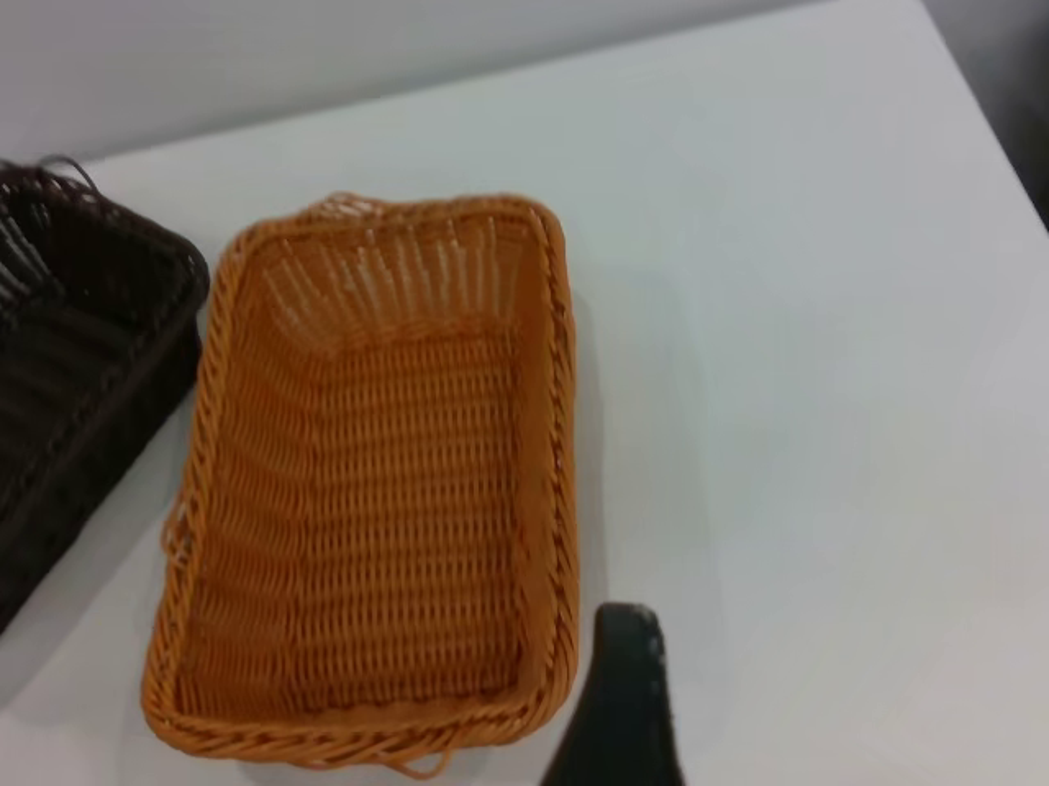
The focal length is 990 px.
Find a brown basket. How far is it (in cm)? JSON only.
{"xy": [379, 490], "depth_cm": 56.3}
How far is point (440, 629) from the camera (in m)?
0.513
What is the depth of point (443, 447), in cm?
57.1
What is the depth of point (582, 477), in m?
0.552
